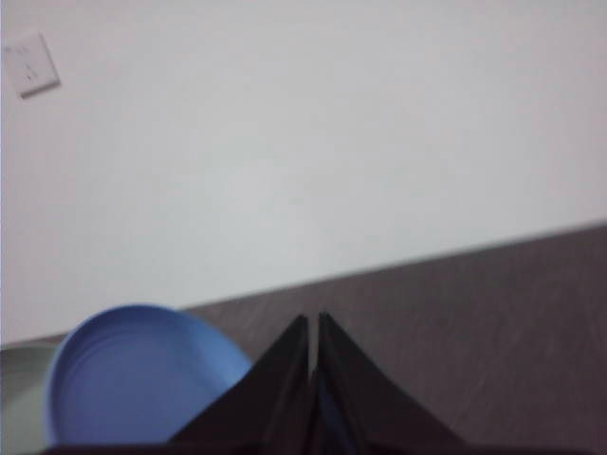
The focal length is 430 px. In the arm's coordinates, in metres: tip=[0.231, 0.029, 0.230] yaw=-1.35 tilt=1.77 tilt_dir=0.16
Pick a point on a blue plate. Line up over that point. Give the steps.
Blue plate: pixel (133, 378)
Spot straight below the gripper: below the picture
Offset right in the picture ≈ -0.173 m
Offset up in the picture ≈ 0.200 m
Picture right, in the arm's axes = (cos(yaw), sin(yaw)) = (cos(-1.35), sin(-1.35)) = (0.219, -0.976)
Picture up, in the arm's axes = (-sin(yaw), cos(yaw)) = (0.976, 0.219)
Move = offset right × picture right + offset up × picture up = -0.173 × (0.219, -0.976) + 0.200 × (0.976, 0.219) = (0.157, 0.213) m
Target = tip + move = (0.231, 0.029) + (0.157, 0.213) = (0.388, 0.242) m
Length of the move = √(0.157² + 0.213²) = 0.265 m
Lined up already (within 0.02 m)? 0.265 ≥ 0.02, so no
